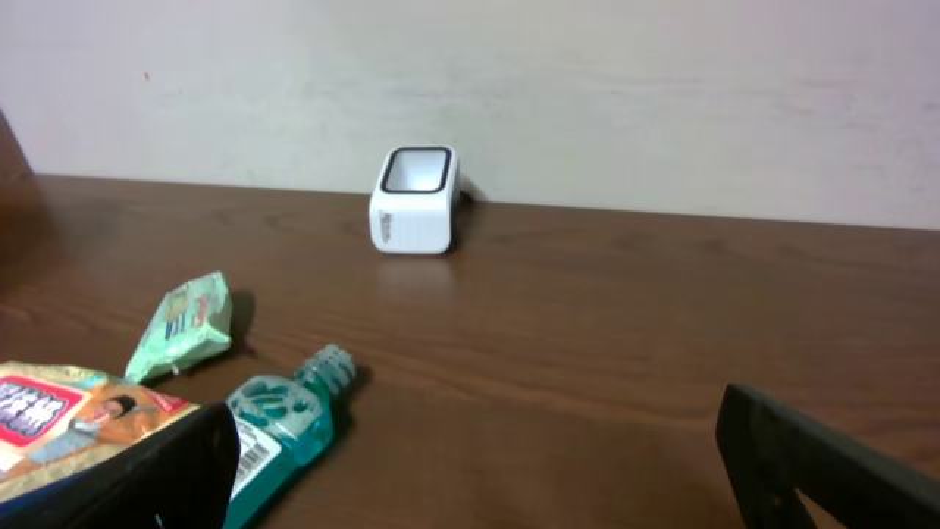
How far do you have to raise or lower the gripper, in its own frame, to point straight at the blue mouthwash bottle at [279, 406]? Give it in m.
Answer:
down by 0.124 m
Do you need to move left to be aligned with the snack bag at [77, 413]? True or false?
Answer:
true
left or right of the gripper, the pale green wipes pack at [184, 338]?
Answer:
left
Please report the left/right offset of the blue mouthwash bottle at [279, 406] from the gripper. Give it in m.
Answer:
left by 0.112 m
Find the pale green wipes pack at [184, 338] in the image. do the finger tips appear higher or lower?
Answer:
lower
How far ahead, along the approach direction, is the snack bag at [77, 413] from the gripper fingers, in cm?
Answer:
15.3 cm
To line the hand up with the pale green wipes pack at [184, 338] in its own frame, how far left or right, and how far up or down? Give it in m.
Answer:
left by 0.218 m, down by 0.133 m
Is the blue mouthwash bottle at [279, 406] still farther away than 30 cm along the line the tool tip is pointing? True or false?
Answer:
false
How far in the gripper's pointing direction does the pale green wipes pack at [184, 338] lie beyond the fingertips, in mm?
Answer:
233 mm
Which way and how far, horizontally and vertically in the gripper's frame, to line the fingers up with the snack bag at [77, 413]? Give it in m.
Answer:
left by 0.241 m, down by 0.135 m
